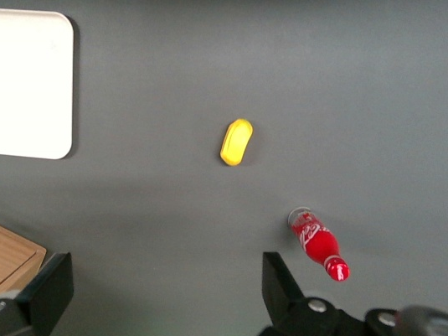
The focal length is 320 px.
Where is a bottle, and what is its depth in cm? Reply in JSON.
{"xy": [318, 245], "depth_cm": 48.1}
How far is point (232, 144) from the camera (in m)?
0.549
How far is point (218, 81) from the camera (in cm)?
57.7
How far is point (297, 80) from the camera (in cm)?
56.9
